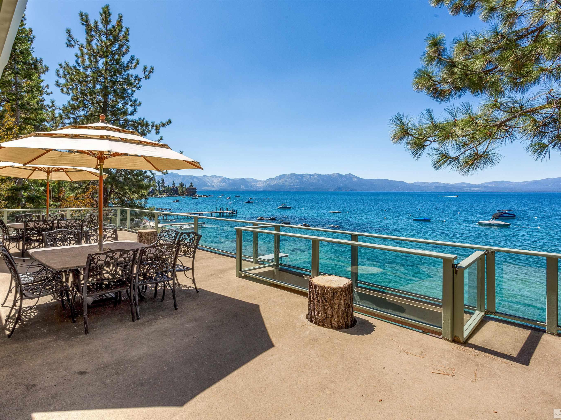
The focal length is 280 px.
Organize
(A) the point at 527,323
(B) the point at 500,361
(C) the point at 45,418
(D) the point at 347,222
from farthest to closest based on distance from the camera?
(D) the point at 347,222
(A) the point at 527,323
(B) the point at 500,361
(C) the point at 45,418

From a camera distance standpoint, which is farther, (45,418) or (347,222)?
(347,222)

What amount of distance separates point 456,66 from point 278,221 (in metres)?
37.8

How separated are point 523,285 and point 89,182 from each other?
2135cm

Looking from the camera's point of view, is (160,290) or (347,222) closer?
(160,290)

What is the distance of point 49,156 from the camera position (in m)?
4.73

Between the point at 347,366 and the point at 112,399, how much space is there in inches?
71.1

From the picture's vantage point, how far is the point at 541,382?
7.38 ft

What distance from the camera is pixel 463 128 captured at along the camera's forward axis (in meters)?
3.95

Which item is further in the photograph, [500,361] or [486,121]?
[486,121]

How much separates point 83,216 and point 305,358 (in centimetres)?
1089

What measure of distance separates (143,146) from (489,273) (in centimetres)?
455

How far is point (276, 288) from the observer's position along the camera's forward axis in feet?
15.1

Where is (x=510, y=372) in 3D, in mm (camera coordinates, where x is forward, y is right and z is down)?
(2398, 1926, 1362)

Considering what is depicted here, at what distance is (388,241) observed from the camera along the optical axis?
4606 millimetres

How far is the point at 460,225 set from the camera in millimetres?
40544

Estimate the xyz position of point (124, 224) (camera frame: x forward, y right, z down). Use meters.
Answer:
(10.61, -5.87, 0.55)

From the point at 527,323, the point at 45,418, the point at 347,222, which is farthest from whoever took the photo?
the point at 347,222

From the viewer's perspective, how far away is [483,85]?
4251mm

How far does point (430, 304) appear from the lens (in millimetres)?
3242

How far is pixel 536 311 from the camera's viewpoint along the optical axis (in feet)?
10.7

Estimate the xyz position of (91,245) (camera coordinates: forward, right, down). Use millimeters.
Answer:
(4209, -2817, 539)

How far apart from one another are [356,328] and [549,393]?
157 centimetres
